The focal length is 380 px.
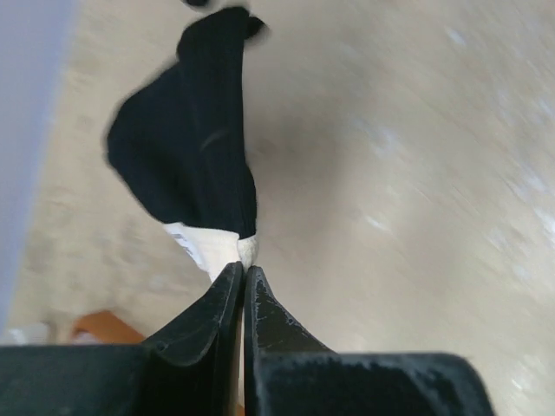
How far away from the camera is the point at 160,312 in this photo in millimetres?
442

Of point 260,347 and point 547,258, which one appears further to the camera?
point 547,258

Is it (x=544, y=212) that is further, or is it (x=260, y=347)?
(x=544, y=212)

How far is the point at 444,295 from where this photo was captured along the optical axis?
34.6 cm

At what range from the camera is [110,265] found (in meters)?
0.469

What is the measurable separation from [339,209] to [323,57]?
0.159m

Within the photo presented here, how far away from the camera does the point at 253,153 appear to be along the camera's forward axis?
0.411 metres

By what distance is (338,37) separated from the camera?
1.266ft

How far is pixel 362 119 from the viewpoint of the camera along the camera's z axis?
375 mm

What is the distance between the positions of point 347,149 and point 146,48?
11.30 inches

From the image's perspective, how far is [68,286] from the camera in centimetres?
49.0

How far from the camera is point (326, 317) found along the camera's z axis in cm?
38.0

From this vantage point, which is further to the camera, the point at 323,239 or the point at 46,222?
the point at 46,222

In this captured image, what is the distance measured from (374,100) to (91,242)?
38.6 cm

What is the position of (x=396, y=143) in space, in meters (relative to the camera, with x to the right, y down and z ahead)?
(0.114, -0.062, 0.364)

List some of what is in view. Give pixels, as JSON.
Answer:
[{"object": "underwear", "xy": [181, 147]}]

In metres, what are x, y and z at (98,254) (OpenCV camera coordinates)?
(-0.233, 0.060, 0.475)

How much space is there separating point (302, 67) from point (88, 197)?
319 millimetres
